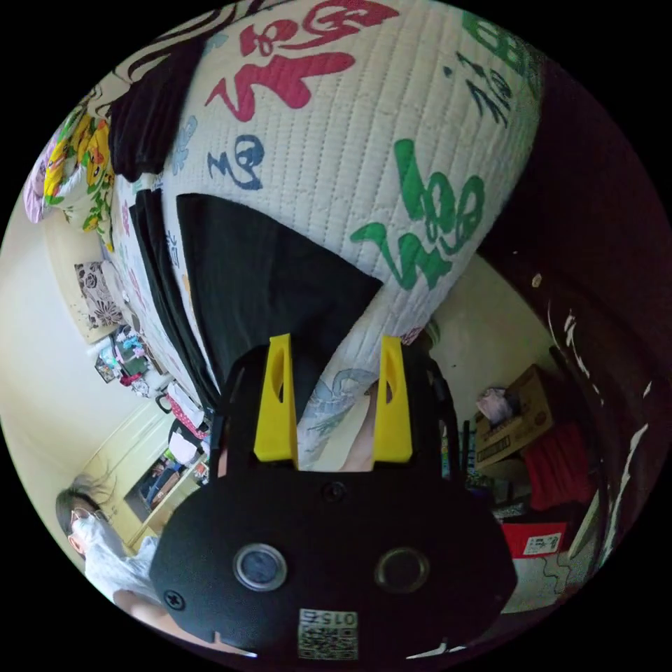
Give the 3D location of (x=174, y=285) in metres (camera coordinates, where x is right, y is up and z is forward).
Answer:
(-0.280, 0.092, 0.259)

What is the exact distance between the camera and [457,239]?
11.3 centimetres

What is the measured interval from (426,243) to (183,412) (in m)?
2.294

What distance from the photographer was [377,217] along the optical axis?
0.108 metres

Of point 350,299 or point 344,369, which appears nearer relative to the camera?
point 350,299

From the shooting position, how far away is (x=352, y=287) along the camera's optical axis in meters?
0.142

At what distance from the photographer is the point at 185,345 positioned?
0.378 m

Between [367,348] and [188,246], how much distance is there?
8.99 inches

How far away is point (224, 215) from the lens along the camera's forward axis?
143 mm

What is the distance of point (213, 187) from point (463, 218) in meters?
0.217

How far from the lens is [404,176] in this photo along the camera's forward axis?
3.42 inches

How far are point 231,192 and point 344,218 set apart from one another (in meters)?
0.113

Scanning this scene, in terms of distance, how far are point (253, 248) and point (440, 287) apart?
162 millimetres

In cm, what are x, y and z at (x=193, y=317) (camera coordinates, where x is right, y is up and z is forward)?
(-25.4, 3.8, 28.8)

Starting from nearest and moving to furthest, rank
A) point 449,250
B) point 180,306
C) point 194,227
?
point 449,250 < point 194,227 < point 180,306

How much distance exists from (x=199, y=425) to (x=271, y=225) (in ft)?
6.189

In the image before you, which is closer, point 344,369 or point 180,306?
point 344,369

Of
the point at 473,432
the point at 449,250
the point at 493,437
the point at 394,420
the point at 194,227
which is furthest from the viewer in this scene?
the point at 473,432

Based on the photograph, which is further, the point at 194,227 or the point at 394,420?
the point at 194,227

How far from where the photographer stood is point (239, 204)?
13.3cm

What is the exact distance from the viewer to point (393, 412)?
7.2cm

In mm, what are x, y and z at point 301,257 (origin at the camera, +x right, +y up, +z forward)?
(-28, 62, 139)

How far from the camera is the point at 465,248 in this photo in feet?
0.391
